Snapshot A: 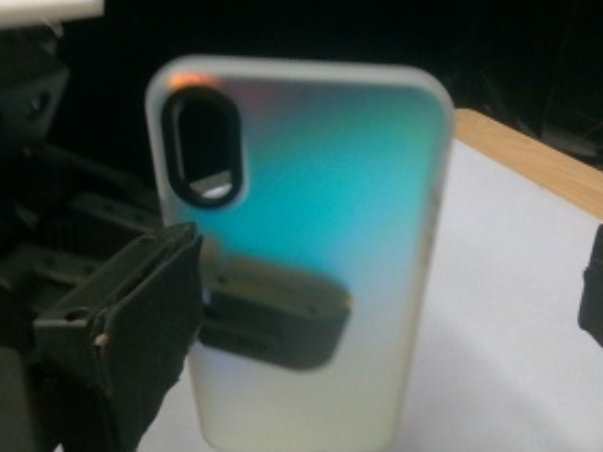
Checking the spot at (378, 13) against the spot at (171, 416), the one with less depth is the spot at (171, 416).
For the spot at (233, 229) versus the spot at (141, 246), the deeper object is the spot at (233, 229).
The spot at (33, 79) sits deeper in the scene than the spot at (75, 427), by eighty-three millimetres.
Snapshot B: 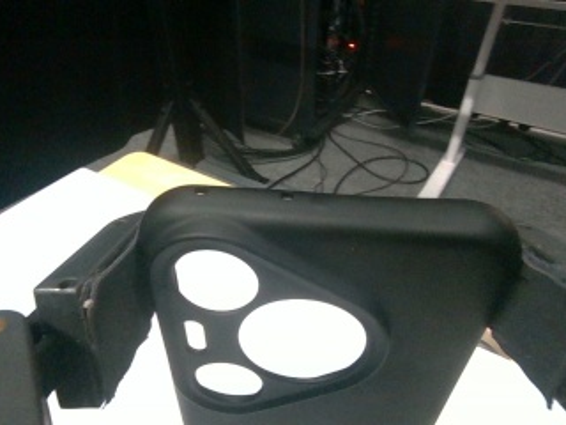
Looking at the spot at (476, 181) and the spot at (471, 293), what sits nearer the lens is the spot at (471, 293).
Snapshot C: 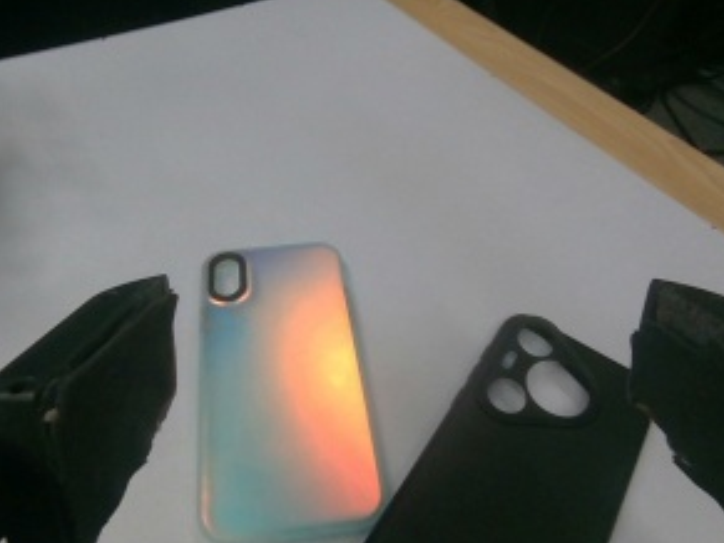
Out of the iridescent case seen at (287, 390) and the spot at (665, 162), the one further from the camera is the spot at (665, 162).
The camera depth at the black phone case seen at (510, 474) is two hundred twenty-two millimetres.
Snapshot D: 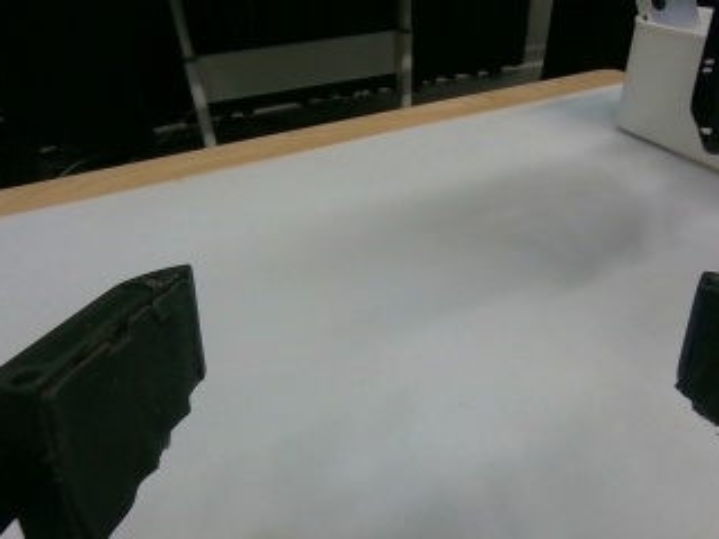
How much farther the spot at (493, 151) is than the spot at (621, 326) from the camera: one hundred seventy-one millimetres.
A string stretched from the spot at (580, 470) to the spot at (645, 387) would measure fifty-eight millimetres.
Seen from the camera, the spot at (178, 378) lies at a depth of eighty-three millimetres.
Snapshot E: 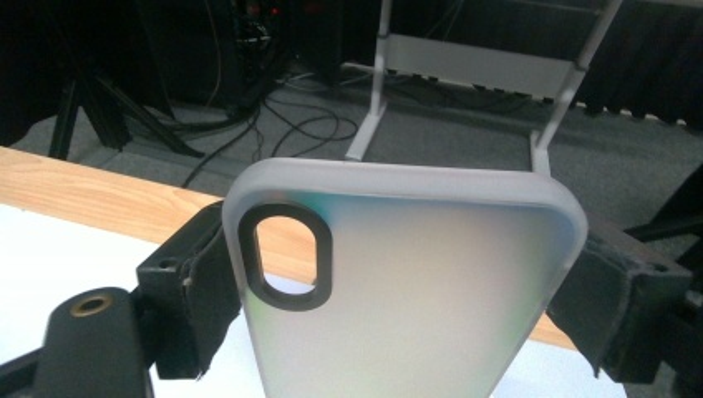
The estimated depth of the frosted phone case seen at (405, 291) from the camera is seventy-five millimetres.
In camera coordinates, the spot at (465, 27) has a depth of one thousand six hundred thirty-nine millimetres.
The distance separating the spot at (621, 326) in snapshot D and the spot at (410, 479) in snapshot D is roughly one hundred thirty-nine millimetres.
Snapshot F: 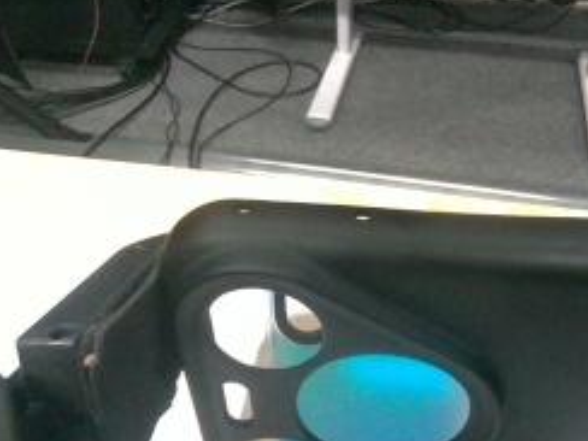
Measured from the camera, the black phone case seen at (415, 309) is seventy-three millimetres away.
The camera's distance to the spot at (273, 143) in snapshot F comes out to one thousand four hundred ten millimetres.
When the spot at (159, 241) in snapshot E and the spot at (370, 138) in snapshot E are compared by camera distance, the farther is the spot at (370, 138) in snapshot E.
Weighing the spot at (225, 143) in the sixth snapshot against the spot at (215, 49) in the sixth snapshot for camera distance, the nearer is the spot at (225, 143) in the sixth snapshot.
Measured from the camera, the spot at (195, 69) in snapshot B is one thousand four hundred eighty-one millimetres away.
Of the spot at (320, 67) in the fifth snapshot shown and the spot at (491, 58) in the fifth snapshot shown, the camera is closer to the spot at (491, 58) in the fifth snapshot shown.
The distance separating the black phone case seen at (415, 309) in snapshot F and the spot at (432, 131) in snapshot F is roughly one thousand four hundred five millimetres.
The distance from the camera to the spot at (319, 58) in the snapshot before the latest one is one thousand seven hundred seven millimetres.
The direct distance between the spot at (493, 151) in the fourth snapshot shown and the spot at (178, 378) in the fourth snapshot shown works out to three hundred eighty-two millimetres.
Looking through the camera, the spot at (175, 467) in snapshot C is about two hundred twenty-two millimetres away.
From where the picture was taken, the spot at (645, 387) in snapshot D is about two hundred thirteen millimetres away.
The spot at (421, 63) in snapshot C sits four hundred forty-two millimetres from the camera.
